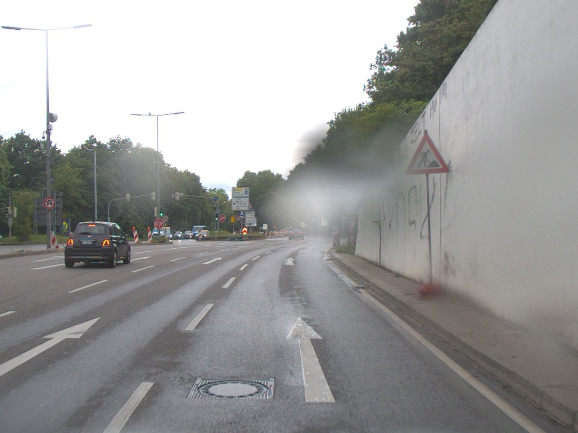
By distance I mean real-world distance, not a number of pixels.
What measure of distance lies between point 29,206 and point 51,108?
1150 inches

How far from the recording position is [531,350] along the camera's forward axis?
709 centimetres

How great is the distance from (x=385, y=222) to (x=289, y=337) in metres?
12.0

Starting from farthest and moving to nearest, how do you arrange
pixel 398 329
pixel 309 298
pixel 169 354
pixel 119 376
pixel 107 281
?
pixel 107 281 → pixel 309 298 → pixel 398 329 → pixel 169 354 → pixel 119 376

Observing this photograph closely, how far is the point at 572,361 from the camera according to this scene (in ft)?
21.4

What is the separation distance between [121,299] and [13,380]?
259 inches

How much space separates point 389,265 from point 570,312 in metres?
12.1

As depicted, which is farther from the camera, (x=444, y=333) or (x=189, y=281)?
(x=189, y=281)

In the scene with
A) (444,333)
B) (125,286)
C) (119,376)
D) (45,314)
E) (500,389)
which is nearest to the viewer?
(500,389)

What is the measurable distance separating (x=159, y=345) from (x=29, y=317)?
10.4 feet

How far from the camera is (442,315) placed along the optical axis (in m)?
9.70

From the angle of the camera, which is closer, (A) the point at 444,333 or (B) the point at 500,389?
(B) the point at 500,389

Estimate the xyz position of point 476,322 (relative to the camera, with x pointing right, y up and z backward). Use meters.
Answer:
(2.58, -1.40, -9.02)

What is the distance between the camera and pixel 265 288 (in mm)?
15377

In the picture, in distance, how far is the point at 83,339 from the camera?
8459 mm

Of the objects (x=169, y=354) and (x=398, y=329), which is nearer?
(x=169, y=354)

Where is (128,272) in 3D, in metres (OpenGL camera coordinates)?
(-4.75, -1.58, -19.21)

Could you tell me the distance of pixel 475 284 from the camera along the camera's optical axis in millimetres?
10674

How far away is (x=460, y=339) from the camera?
8.23 meters

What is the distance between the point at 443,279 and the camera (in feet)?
42.0

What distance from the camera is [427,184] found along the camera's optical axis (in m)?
14.4

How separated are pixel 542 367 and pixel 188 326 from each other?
504 cm

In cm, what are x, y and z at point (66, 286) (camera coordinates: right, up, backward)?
(-522, -156, -1524)
